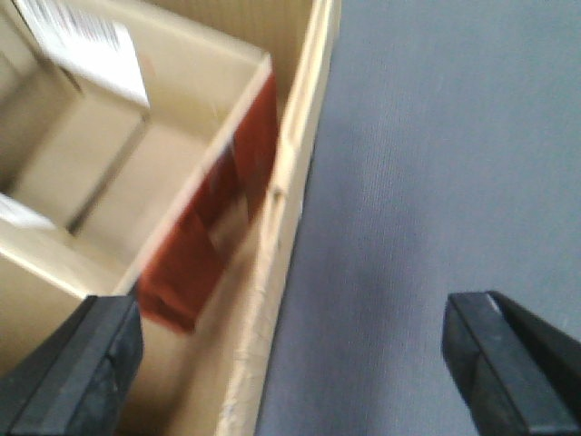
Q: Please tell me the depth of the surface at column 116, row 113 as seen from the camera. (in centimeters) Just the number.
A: 41.7
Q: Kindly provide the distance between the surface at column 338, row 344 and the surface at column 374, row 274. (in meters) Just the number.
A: 0.064
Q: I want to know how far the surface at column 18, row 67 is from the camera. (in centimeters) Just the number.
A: 37.5
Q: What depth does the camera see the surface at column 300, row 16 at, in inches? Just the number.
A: 12.2
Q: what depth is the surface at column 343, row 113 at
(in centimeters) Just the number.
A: 43.1
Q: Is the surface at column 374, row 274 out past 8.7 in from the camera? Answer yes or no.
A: Yes
